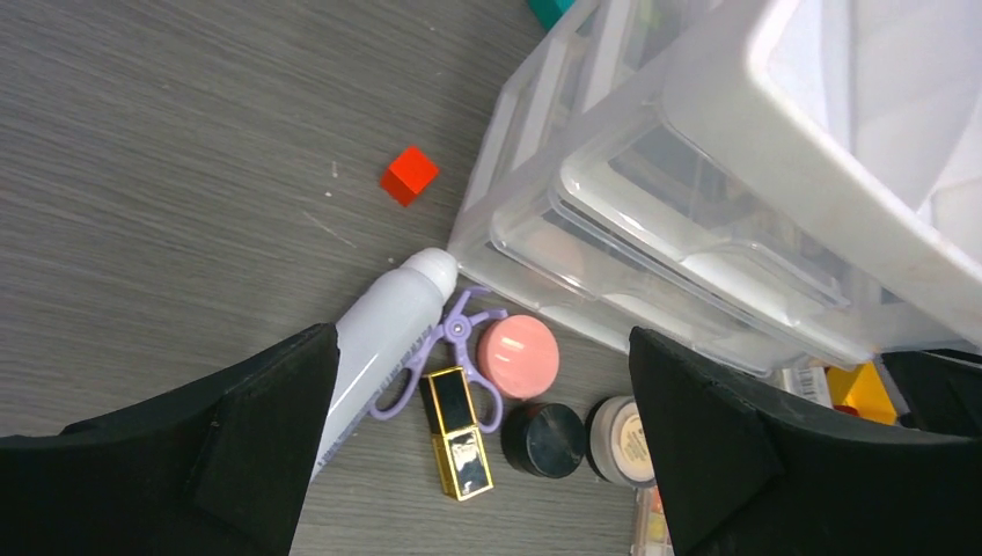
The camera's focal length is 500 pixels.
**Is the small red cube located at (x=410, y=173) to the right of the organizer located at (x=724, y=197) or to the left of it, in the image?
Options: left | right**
left

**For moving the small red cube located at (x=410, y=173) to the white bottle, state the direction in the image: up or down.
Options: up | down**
down

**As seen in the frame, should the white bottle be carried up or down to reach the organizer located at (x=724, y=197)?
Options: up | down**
up

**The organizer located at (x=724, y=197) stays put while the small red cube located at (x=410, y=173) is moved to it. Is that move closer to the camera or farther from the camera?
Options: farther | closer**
closer

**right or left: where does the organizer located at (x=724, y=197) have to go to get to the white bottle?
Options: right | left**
left

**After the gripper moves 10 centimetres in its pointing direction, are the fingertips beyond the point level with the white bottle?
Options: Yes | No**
Yes

